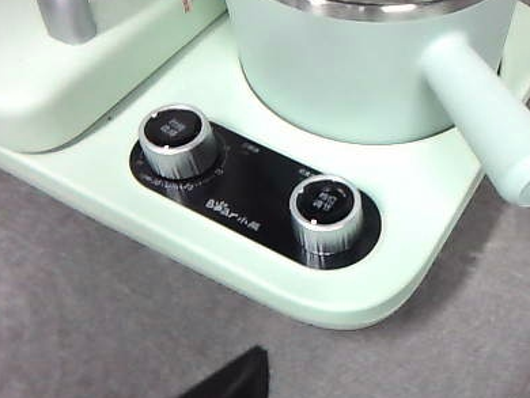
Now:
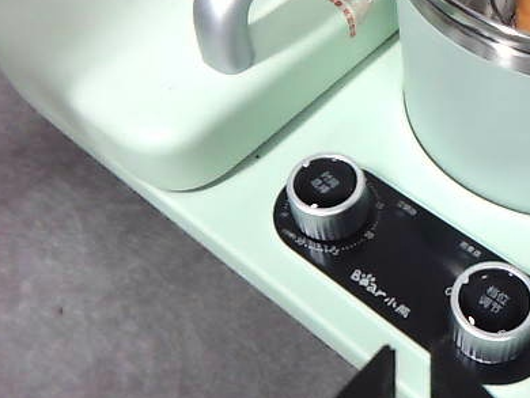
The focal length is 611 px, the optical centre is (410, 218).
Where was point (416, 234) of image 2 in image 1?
[260, 166]
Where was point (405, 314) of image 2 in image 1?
[256, 228]
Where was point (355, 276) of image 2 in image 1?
[209, 204]
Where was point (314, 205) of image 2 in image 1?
[165, 146]
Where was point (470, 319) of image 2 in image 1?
[309, 219]
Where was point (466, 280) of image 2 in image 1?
[301, 190]
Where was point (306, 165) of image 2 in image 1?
[154, 115]
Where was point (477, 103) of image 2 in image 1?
[294, 47]
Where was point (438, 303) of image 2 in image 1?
[283, 215]
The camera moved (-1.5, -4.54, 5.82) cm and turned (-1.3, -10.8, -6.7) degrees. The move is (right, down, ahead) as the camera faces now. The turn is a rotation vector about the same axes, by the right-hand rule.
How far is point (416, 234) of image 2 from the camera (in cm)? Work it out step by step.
Same point in image 1: (260, 166)
Lens distortion: small
Without the rotation = (260, 166) rotated by (1.3, 10.8, 6.7) degrees = (385, 143)
Shift in y = 143 - 234 = -91 px
Pixels from centre = 143 - 218 = -75 px
Depth = (focal length · move down - pixels from centre · move ahead) / shift = (611 · (-4.54) - (-75) · 5.82) / (-91) = (-2773.94 - (-436.5)) / (-91) = -2337.44 / (-91) = 25.7 cm
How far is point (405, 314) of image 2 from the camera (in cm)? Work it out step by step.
Same point in image 1: (256, 228)
Lens distortion: small
Without the rotation = (256, 228) rotated by (1.3, 10.8, 6.7) degrees = (375, 203)
Shift in y = 203 - 314 = -111 px
Pixels from centre = 203 - 218 = -15 px
Depth = (focal length · move down - pixels from centre · move ahead) / shift = (611 · (-4.54) - (-15) · 5.82) / (-111) = (-2773.94 - (-87.3)) / (-111) = -2686.64 / (-111) = 24.2 cm
